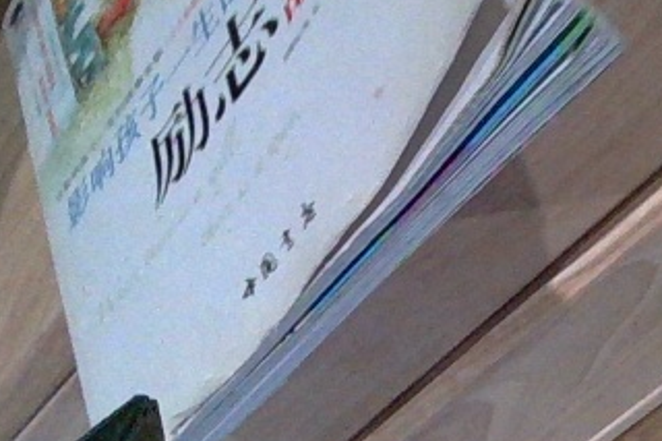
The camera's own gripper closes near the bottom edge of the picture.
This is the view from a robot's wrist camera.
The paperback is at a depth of 170 millimetres.
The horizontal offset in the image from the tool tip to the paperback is 38 millimetres left.
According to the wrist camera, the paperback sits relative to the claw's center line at 12 millimetres up.
